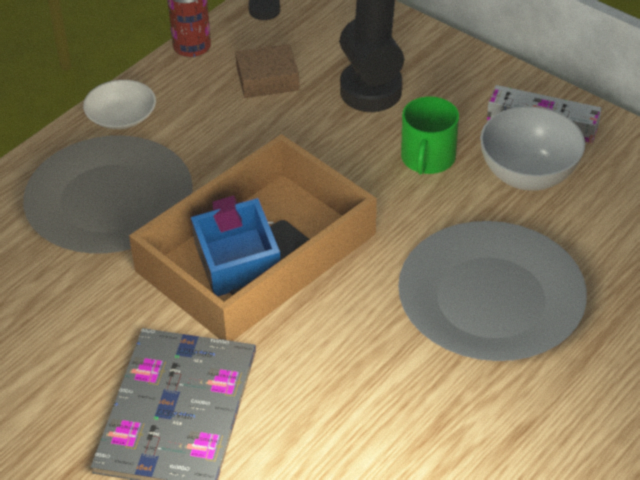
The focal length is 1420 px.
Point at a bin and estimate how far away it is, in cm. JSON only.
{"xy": [235, 248], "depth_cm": 206.7}
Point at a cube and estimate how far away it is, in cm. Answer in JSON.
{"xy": [227, 214], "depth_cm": 202.1}
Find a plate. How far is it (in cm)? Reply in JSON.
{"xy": [103, 192], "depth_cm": 217.6}
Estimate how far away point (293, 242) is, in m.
2.087
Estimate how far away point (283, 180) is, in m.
2.190
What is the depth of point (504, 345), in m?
1.947
